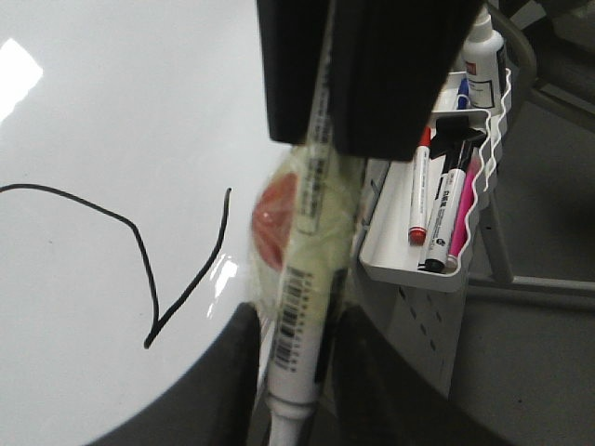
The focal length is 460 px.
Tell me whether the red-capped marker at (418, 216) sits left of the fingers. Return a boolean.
false
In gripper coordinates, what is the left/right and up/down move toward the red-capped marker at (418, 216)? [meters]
right: 0.115 meters and down: 0.086 meters
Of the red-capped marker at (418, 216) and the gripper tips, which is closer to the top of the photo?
the red-capped marker at (418, 216)
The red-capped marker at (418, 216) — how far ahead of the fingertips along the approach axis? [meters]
0.292 meters
